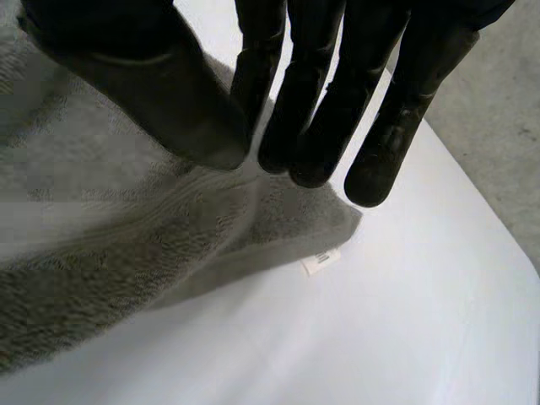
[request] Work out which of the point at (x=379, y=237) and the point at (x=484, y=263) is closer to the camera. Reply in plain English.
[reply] The point at (x=379, y=237) is closest.
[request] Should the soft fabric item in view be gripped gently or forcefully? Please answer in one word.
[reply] Gently
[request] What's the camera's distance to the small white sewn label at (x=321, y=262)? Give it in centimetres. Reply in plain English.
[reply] Close to 27.6 centimetres.
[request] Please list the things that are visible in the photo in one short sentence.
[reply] The photo shows a grey towel with a small white label, a white surface, black robotic fingers and a grey floor.
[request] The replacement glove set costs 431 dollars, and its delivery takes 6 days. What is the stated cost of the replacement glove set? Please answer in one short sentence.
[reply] The replacement glove set costs 431 dollars.
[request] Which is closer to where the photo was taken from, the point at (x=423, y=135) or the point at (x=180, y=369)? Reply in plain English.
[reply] The point at (x=180, y=369) is closer.
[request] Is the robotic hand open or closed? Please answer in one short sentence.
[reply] The robotic hand is open, with its fingers extended.
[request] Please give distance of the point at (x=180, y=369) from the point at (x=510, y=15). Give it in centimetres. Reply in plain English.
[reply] Roughly 62.4 centimetres.
